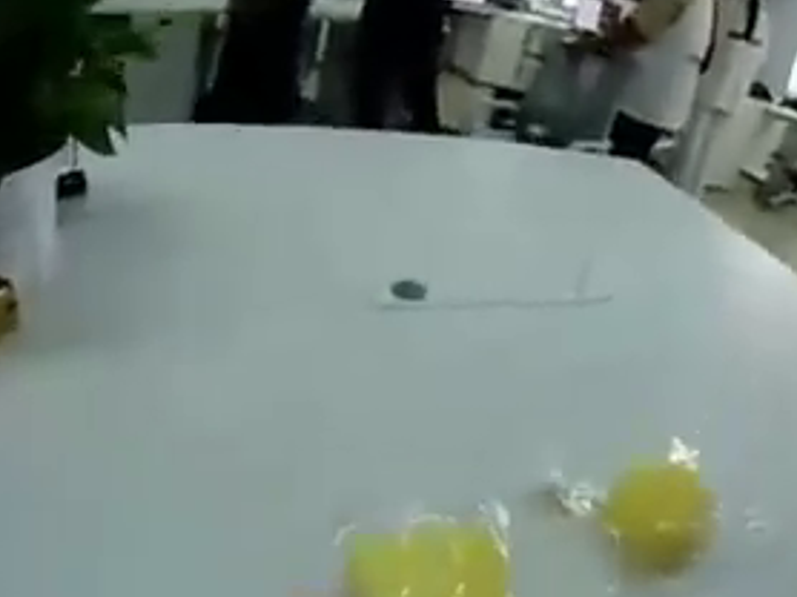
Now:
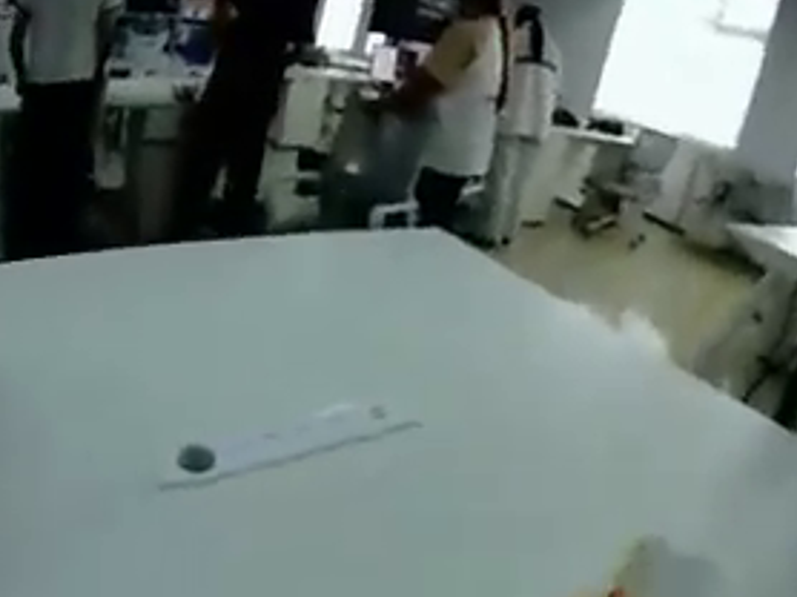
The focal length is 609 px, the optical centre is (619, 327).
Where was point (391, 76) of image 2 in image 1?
[593, 25]
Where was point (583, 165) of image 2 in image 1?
[772, 139]
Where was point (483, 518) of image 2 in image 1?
[661, 385]
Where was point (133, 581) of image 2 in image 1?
[332, 373]
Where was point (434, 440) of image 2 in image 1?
[624, 320]
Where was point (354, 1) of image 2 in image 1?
out of view
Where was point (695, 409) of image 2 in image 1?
out of view
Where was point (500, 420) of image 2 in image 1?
[684, 317]
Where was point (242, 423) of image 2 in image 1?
[452, 275]
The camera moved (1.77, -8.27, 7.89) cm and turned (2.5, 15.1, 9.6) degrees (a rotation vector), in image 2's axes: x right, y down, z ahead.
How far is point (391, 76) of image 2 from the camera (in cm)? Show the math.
In image 1: (593, 25)
Lens distortion: too large to triangulate
Depth by eye ~ 337.5 cm
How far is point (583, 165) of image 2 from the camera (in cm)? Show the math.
In image 1: (772, 139)
Lens distortion: too large to triangulate
Depth by eye ~ 492.7 cm
